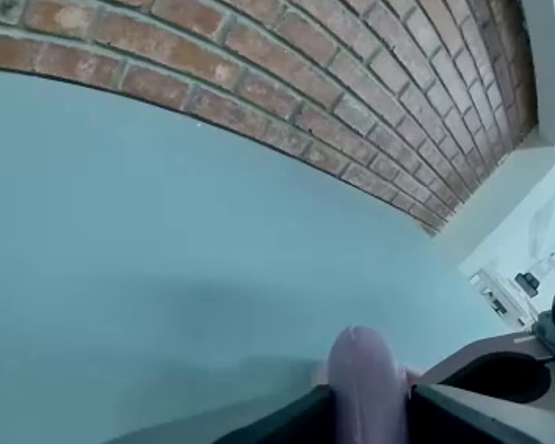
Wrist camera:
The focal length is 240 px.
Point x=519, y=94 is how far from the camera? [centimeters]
51.2 centimeters

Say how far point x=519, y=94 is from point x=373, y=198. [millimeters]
667 millimeters

